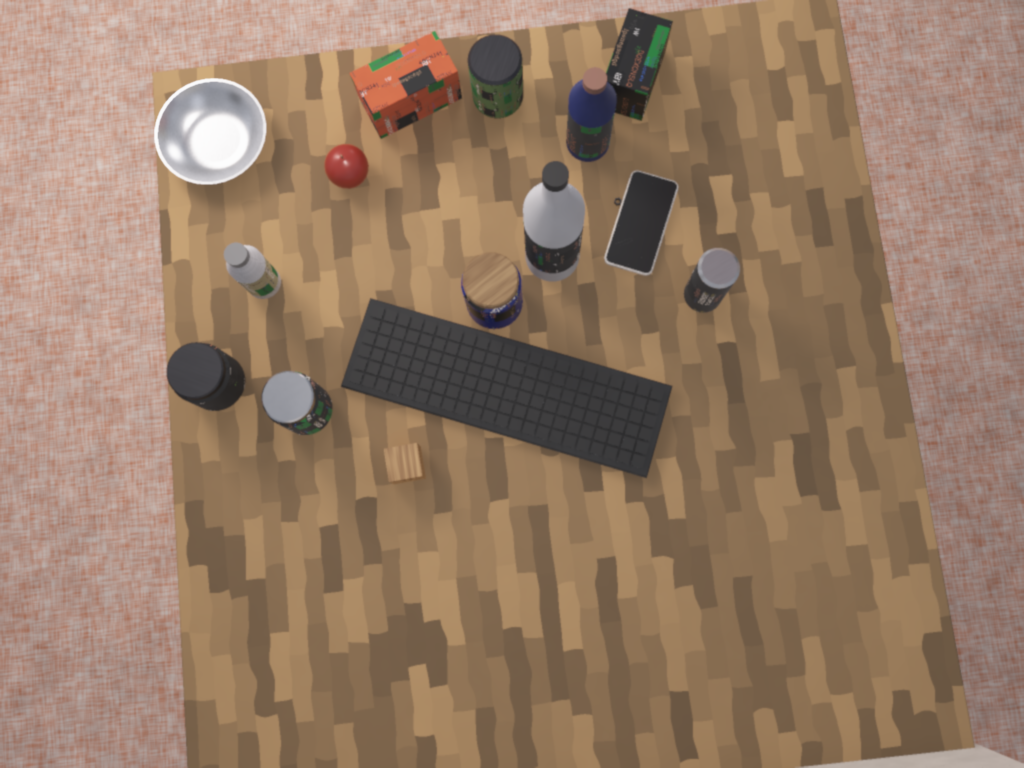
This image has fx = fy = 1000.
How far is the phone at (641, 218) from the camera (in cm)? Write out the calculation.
True span ≈ 14.1 cm
Edge pixels: (626, 269), (655, 176)
Span in pixels = √((655 - 626)² + (269 - 176)²) = 97 px
Distance from the camera = focal length × true span / span in pixels = 1000 × 14.1 / 97 = 145.4 cm
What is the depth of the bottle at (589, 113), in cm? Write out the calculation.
True span ≈ 6.0 cm
Edge pixels: (568, 111), (613, 117)
Span in pixels = √((613 - 568)² + (117 - 111)²) = 45 px
Distance from the camera = focal length × true span / span in pixels = 1000 × 6.0 / 45 = 133.3 cm
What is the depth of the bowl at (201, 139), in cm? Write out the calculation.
True span ≈ 15.9 cm
Edge pixels: (171, 170), (249, 92)
Span in pixels = √((249 - 171)² + (170 - 92)²) = 110 px
Distance from the camera = focal length × true span / span in pixels = 1000 × 15.9 / 110 = 144.5 cm
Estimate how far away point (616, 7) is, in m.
2.163
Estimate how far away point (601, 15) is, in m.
2.161
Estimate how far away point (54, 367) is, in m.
2.058
